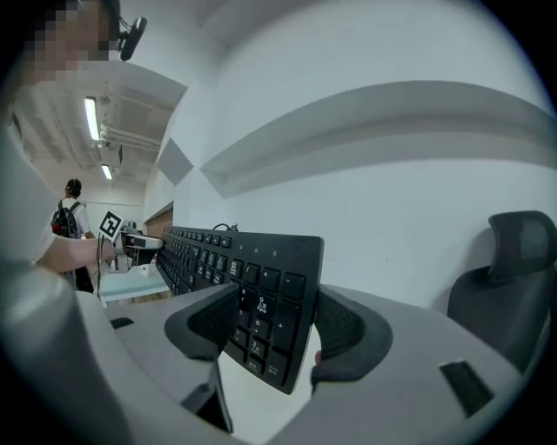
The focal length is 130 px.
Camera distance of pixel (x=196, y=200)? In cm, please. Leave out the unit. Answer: 60.6
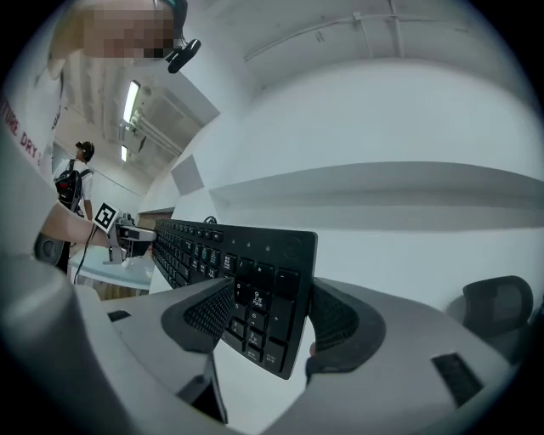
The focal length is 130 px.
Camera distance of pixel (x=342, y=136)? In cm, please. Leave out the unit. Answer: 38.3
